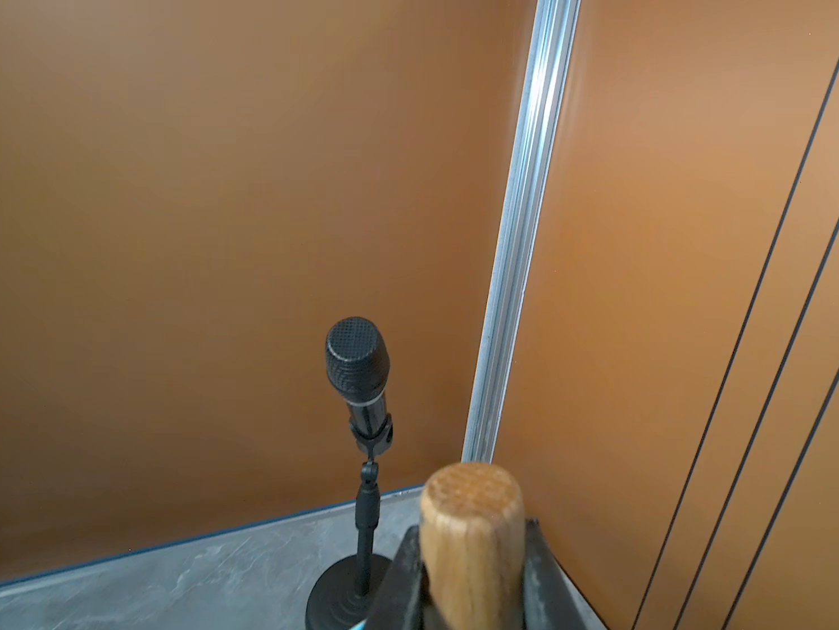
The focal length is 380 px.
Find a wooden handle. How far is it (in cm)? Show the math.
Pixel: (471, 500)
Edges: (425, 568), (522, 568)
Size in the image = 522 − 425 = 97 px
Real size ≈ 1.8 cm
Distance = focal length × real size ÷ size in the image = 380 × 1.8 ÷ 97 = 7.1 cm
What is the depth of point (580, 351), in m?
0.52
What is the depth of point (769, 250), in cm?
32.8
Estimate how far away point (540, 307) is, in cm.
58.7
